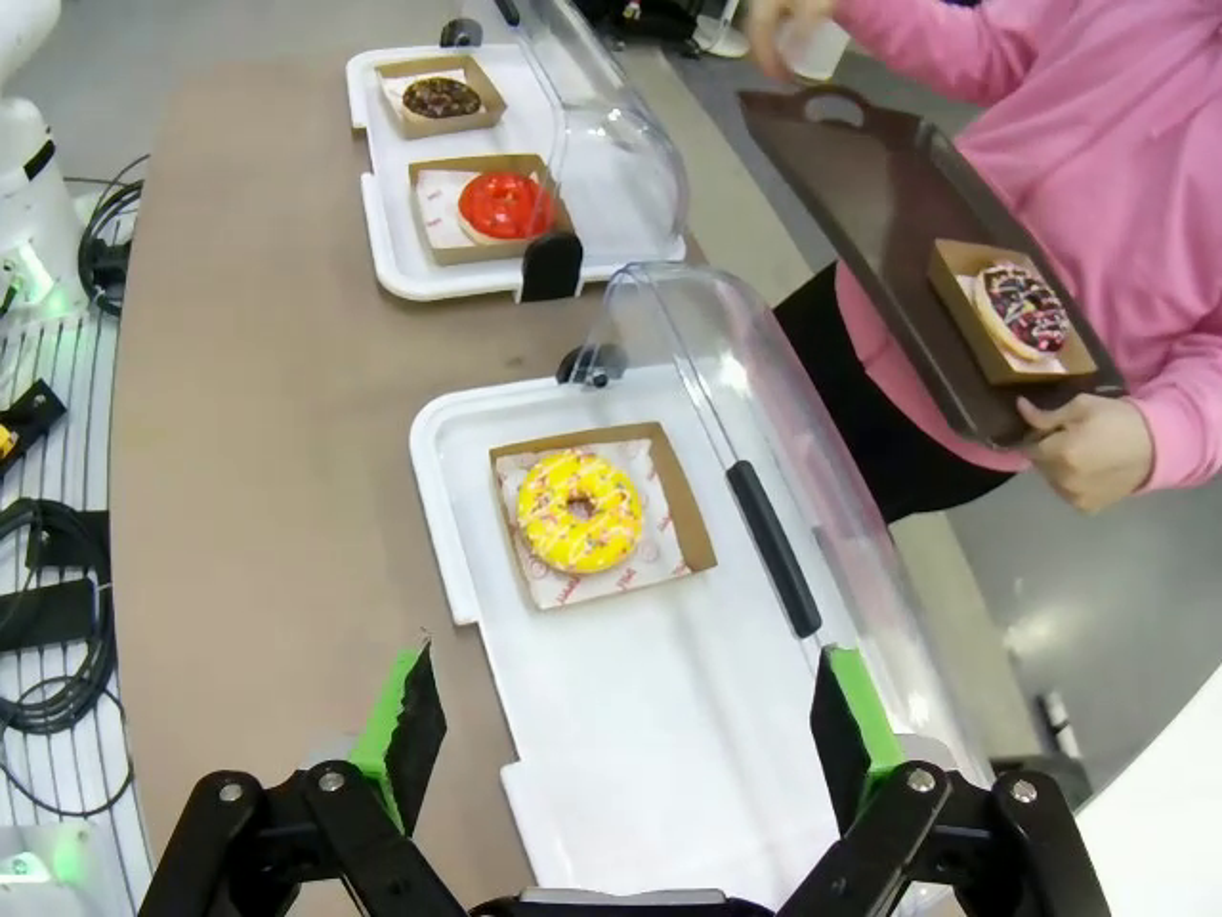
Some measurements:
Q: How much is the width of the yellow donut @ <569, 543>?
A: 9.0 cm
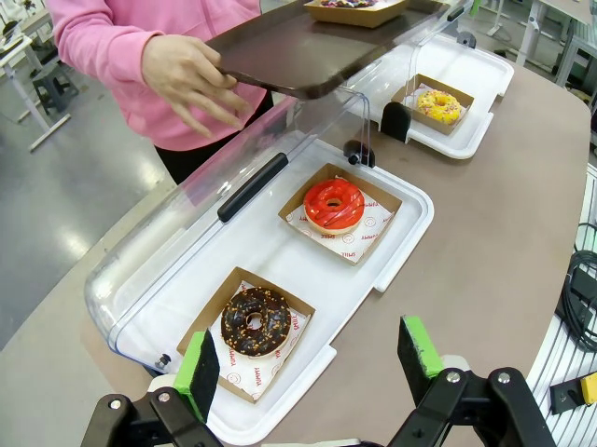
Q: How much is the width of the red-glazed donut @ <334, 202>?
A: 8.8 cm
